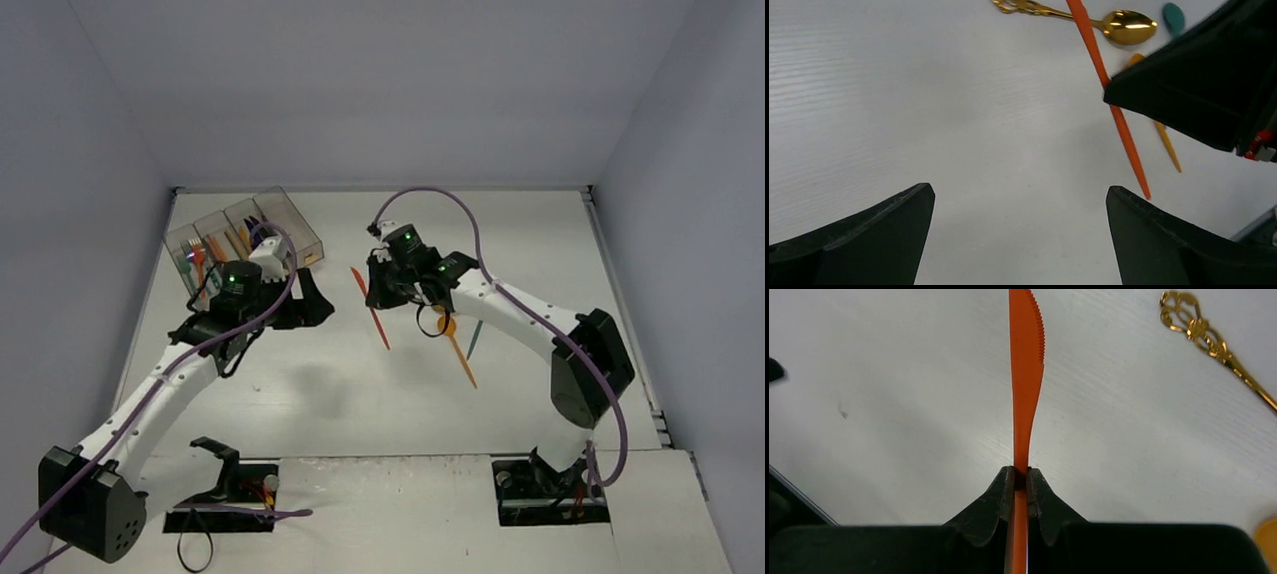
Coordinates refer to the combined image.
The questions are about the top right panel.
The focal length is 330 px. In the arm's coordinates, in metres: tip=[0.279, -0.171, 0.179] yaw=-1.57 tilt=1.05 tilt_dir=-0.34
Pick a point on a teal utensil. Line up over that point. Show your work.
Teal utensil: pixel (1174, 18)
Where the gripper would land: (933, 184)
Error right in the image ~ 0.306 m
Error up in the image ~ 0.221 m
Image right, in the arm's axes = (cos(yaw), sin(yaw)) = (cos(-1.57), sin(-1.57)) = (0.001, -1.000)
Image up, in the arm's axes = (-sin(yaw), cos(yaw)) = (1.000, 0.001)
Move = error right * image right + error up * image up = 0.306 * (0.001, -1.000) + 0.221 * (1.000, 0.001) = (0.221, -0.306) m
Target = tip + move = (0.279, -0.171) + (0.221, -0.306) = (0.500, -0.477) m
Distance to move = sqrt(0.221**2 + (-0.306)**2) = 0.377 m
Lined up to begin with (within 0.02 m)? 0.377 >= 0.02, so no
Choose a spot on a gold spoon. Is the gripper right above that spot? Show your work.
Gold spoon: pixel (1128, 27)
Where the gripper would land: (933, 184)
Error right in the image ~ 0.210 m
Error up in the image ~ 0.181 m
Image right, in the arm's axes = (cos(yaw), sin(yaw)) = (cos(-1.57), sin(-1.57)) = (0.001, -1.000)
Image up, in the arm's axes = (-sin(yaw), cos(yaw)) = (1.000, 0.001)
Move = error right * image right + error up * image up = 0.210 * (0.001, -1.000) + 0.181 * (1.000, 0.001) = (0.181, -0.210) m
Target = tip + move = (0.279, -0.171) + (0.181, -0.210) = (0.460, -0.381) m
Distance to move = sqrt(0.181**2 + (-0.210)**2) = 0.277 m
Lined up (within 0.02 m)? 0.277 >= 0.02, so no
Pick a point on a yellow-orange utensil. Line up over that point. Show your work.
Yellow-orange utensil: pixel (1167, 145)
Where the gripper would land: (933, 184)
Error right in the image ~ 0.298 m
Error up in the image ~ 0.050 m
Image right, in the arm's axes = (cos(yaw), sin(yaw)) = (cos(-1.57), sin(-1.57)) = (0.001, -1.000)
Image up, in the arm's axes = (-sin(yaw), cos(yaw)) = (1.000, 0.001)
Move = error right * image right + error up * image up = 0.298 * (0.001, -1.000) + 0.050 * (1.000, 0.001) = (0.050, -0.298) m
Target = tip + move = (0.279, -0.171) + (0.050, -0.298) = (0.329, -0.469) m
Distance to move = sqrt(0.050**2 + (-0.298)**2) = 0.302 m
Lined up to begin with (within 0.02 m)? 0.302 >= 0.02, so no
